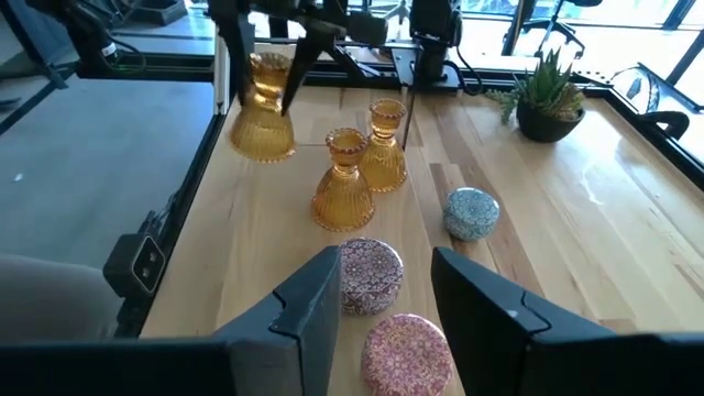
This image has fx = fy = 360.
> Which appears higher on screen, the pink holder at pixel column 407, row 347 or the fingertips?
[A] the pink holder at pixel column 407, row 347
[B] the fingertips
B
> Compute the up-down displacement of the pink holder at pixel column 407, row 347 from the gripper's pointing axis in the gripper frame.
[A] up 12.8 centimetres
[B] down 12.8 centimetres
B
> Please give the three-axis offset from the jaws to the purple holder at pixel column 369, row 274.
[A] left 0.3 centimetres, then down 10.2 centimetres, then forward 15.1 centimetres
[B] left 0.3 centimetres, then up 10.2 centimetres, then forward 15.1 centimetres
A
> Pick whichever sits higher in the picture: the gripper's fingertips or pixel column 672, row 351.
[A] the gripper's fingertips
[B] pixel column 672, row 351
A
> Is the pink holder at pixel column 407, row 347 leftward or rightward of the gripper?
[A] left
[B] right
B
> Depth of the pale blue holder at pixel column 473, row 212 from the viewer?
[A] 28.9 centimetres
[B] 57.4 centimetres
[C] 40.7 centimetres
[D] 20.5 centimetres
C
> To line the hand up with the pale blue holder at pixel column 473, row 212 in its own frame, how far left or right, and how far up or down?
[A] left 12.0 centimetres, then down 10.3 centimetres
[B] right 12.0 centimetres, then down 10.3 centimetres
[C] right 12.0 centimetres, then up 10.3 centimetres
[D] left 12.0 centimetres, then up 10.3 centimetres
B
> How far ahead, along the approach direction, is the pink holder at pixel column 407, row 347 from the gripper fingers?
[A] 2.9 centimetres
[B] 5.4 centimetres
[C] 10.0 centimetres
C
